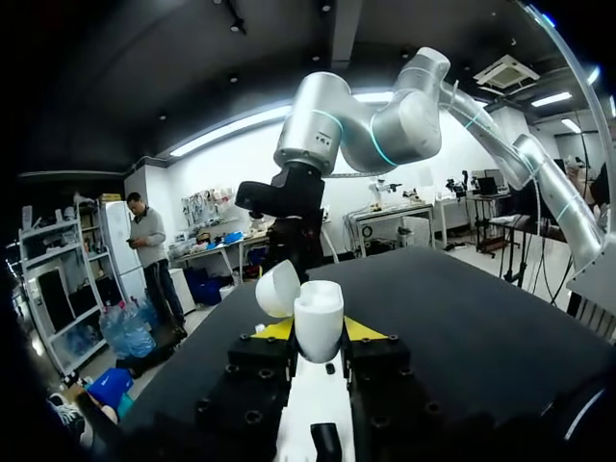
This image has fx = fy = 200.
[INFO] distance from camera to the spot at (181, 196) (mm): 3081
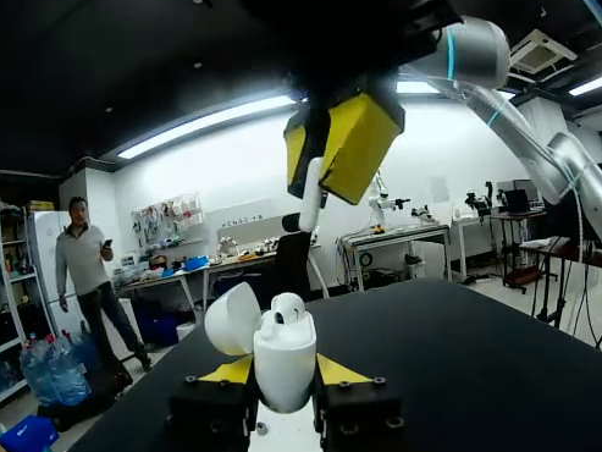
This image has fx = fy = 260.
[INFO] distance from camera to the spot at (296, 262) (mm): 2075
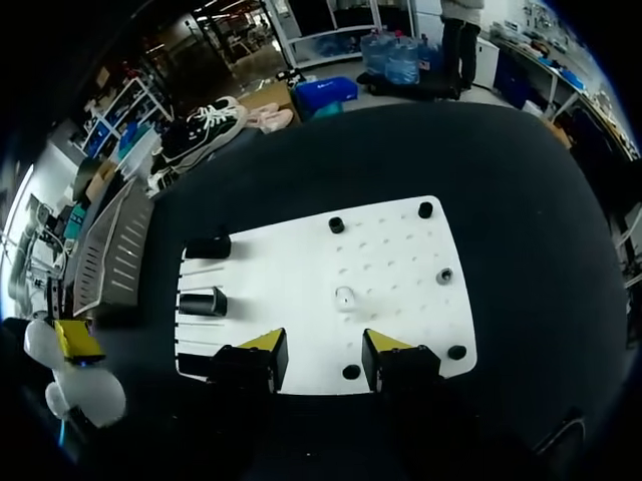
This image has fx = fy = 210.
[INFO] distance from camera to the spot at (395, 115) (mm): 244
